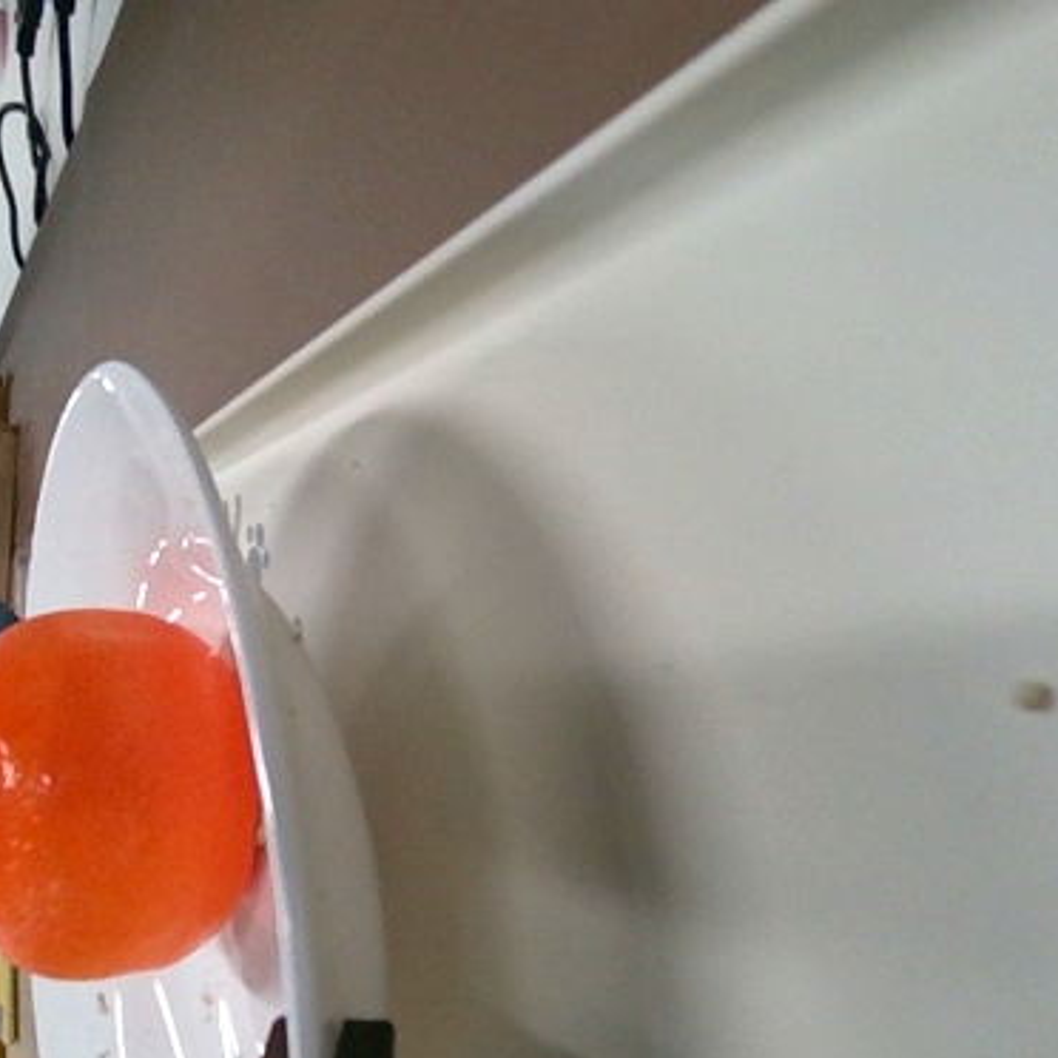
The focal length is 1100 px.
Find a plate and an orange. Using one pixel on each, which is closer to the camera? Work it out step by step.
Plate: pixel (152, 1053), depth ≈ 27.7 cm
Orange: pixel (100, 769), depth ≈ 18.8 cm
Compare the depths: 18.8 < 27.7
Closer to the camera: orange
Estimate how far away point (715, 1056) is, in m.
0.131
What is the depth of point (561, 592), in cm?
16.0
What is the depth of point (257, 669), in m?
0.146
